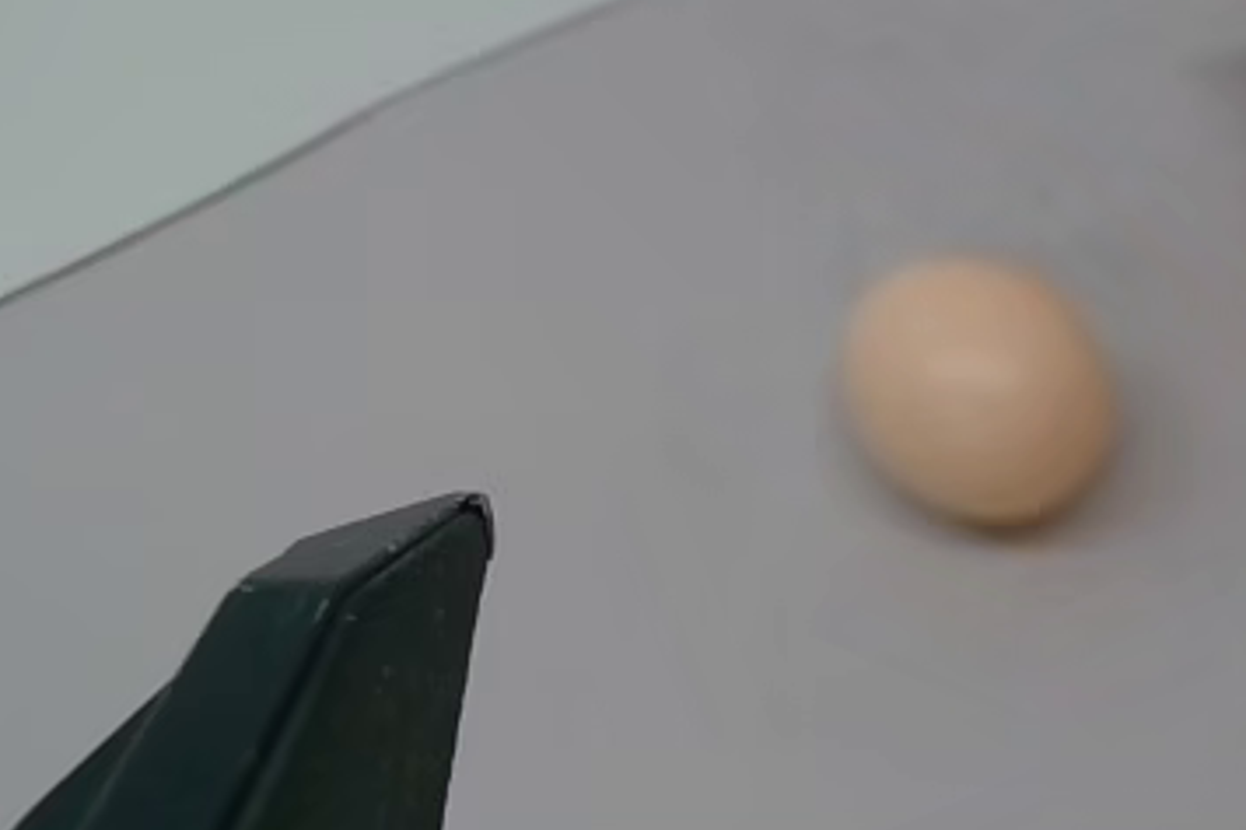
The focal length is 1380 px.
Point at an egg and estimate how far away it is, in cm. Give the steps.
Position in the image: (981, 390)
Edge pixels: (841, 393), (1114, 393)
Span in the image = 1114 - 841 = 273 px
Real span ~ 4.2 cm
Depth = focal length * real span / span in the image = 1380 * 4.2 / 273 = 21.2 cm
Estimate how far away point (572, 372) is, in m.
0.264
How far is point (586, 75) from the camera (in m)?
0.326
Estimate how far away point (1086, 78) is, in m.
0.289
